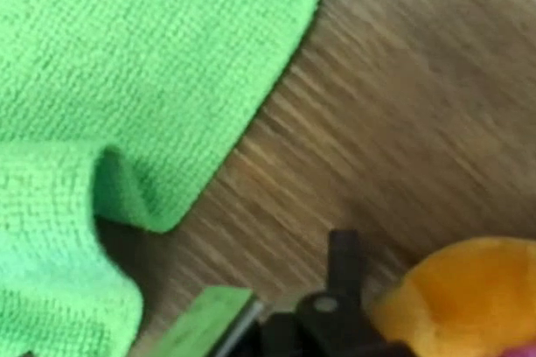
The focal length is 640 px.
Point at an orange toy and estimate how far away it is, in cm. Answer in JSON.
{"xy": [500, 293], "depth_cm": 13.7}
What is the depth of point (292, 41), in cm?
16.3
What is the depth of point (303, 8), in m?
0.161
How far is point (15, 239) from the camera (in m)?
0.149
